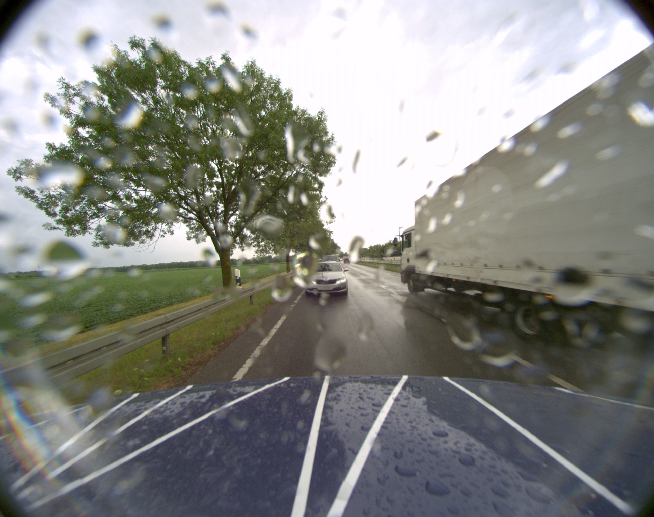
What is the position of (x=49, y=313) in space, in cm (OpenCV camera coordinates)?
(-1851, 348, 1523)

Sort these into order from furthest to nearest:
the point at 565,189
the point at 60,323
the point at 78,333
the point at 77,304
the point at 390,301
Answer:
the point at 77,304 → the point at 60,323 → the point at 78,333 → the point at 390,301 → the point at 565,189

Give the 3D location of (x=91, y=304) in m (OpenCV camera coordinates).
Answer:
(-17.78, 3.25, 17.24)

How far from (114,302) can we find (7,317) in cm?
500

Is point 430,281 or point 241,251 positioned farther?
point 241,251

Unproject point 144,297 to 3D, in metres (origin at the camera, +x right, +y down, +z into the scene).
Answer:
(-16.01, 3.13, 19.99)

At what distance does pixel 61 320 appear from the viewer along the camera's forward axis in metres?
12.6

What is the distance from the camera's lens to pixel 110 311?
14.1 metres

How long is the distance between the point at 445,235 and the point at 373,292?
5.09 metres

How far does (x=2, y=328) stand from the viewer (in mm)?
11722

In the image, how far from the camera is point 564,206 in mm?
2974

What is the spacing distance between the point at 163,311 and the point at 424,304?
14720mm

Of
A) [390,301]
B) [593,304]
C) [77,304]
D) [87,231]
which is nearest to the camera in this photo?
[593,304]

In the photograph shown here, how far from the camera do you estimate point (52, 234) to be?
27.9 feet

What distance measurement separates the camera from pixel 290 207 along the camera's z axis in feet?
58.7

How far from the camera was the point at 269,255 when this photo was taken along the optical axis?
36764 mm

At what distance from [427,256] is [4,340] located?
17.2 metres

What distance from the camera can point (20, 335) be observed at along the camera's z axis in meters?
10.1

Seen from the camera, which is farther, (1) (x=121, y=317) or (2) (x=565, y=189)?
(1) (x=121, y=317)

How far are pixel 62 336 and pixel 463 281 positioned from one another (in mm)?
15816

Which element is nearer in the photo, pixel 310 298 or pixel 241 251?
pixel 310 298

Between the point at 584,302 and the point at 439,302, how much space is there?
3868 millimetres

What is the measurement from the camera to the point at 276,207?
51.9 ft
